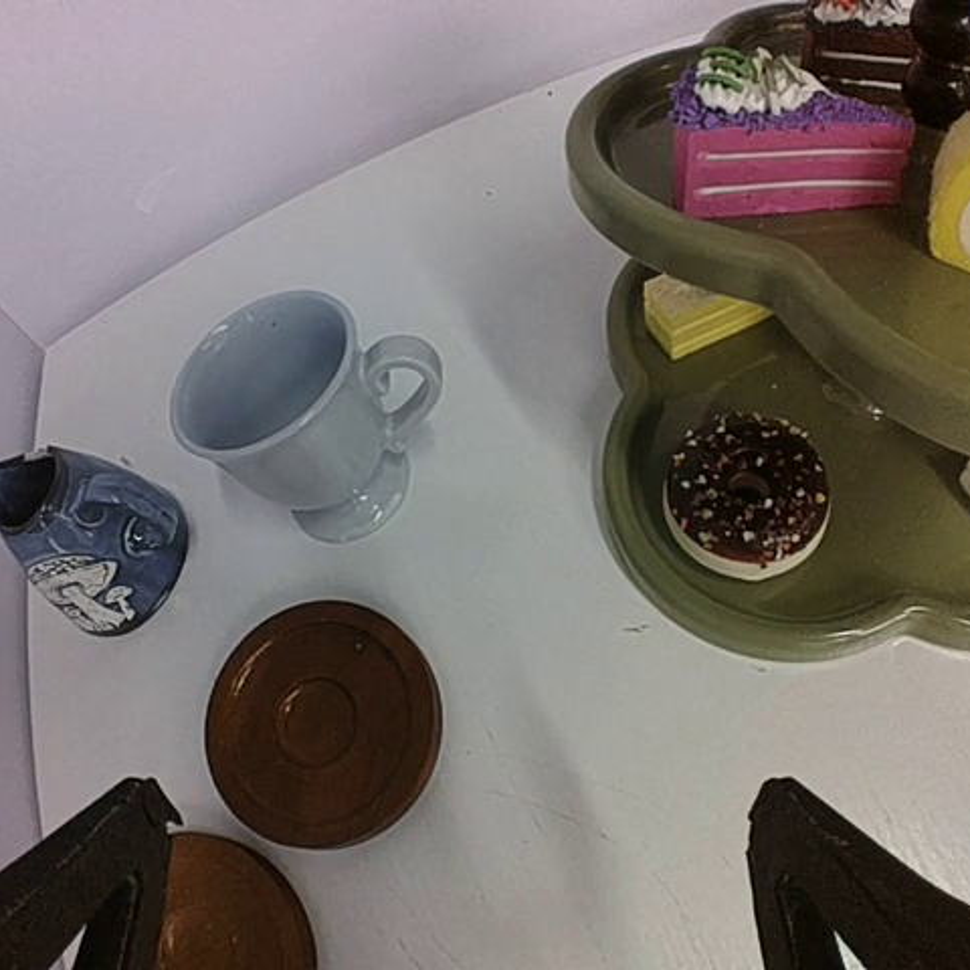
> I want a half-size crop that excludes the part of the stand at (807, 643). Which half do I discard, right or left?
right
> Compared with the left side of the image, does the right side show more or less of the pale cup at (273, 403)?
less
